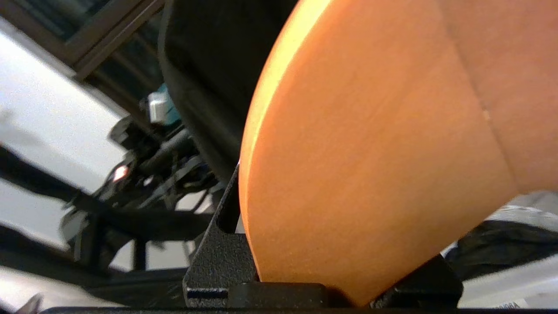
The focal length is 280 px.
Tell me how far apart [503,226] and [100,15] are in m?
1.696

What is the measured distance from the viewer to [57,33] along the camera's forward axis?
1212mm

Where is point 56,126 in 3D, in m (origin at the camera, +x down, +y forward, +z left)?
(-0.135, 1.280, 1.028)

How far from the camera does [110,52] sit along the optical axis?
1288 mm

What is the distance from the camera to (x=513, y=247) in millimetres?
743

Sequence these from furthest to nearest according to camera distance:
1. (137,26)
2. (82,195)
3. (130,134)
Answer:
(137,26) → (130,134) → (82,195)

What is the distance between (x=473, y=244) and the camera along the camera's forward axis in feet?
2.592

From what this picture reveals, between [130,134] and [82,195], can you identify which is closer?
[82,195]

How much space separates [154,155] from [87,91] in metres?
1.033

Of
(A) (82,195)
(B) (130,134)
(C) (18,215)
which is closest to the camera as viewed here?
(A) (82,195)

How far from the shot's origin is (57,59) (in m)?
1.237

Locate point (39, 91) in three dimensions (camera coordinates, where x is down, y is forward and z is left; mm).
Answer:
(-277, 1197, 1034)

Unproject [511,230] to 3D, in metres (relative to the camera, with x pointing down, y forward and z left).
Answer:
(0.206, 0.771, -0.633)

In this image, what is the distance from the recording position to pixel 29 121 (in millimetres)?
1228

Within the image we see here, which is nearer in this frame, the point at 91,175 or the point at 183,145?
the point at 183,145

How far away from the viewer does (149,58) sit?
1.373 meters

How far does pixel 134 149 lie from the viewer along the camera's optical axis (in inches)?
20.32

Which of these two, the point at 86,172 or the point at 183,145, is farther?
the point at 86,172

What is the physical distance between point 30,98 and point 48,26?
12.32 inches

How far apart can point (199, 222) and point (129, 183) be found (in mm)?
273

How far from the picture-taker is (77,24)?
1.227 meters

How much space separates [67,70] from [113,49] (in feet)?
0.725

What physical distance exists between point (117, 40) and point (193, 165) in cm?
105.5
